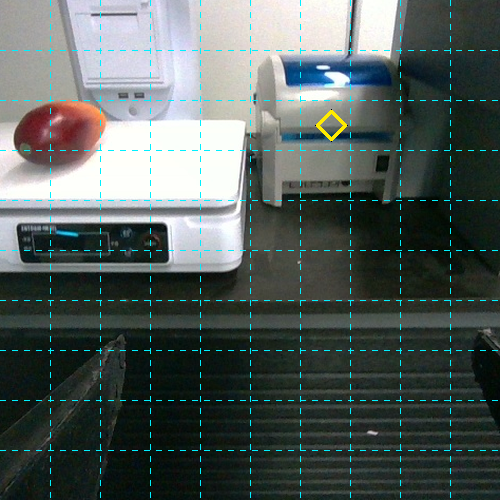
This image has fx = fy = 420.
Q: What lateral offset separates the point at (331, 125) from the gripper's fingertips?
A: right 7.5cm
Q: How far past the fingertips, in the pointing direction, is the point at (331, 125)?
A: 42.5cm
